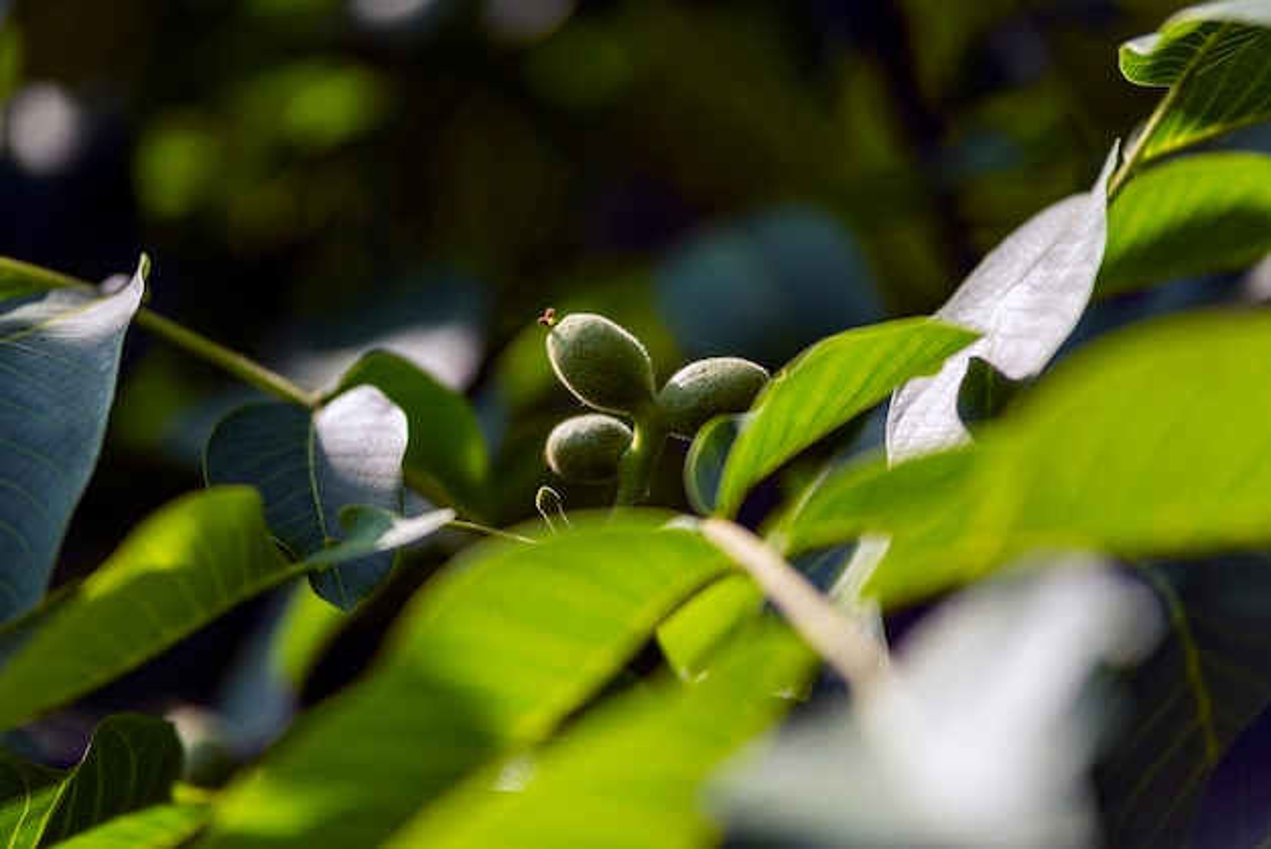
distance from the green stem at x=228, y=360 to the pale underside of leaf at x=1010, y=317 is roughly 17 centimeters
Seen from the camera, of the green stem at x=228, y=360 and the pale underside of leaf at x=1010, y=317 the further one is the green stem.
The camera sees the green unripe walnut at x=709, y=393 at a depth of 47 centimeters.
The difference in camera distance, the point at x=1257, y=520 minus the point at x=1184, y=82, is -13 centimeters.
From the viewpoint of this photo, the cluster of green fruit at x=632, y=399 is 47 centimeters away.
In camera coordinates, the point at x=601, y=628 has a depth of 34 centimeters.
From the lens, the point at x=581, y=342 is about 47 centimeters away.
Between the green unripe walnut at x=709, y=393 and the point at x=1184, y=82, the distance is 10 centimeters.
